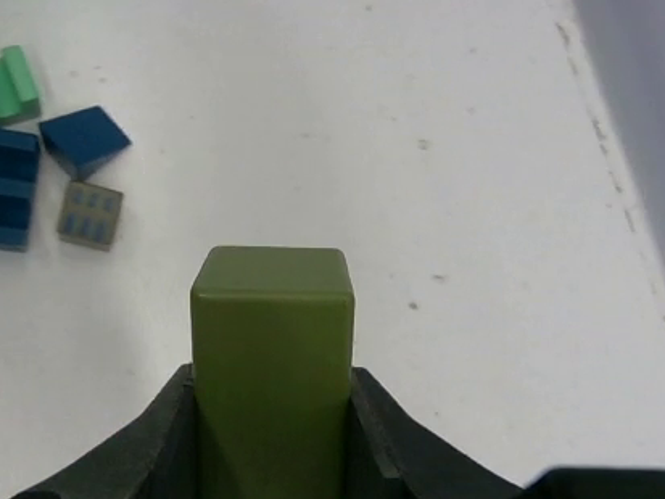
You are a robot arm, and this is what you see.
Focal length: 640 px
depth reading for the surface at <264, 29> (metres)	0.40
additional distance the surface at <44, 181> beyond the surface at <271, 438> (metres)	0.22
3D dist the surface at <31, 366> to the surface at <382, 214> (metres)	0.23
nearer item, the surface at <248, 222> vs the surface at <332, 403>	surface at <332, 403>
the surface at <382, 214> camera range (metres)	0.41
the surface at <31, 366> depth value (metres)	0.33
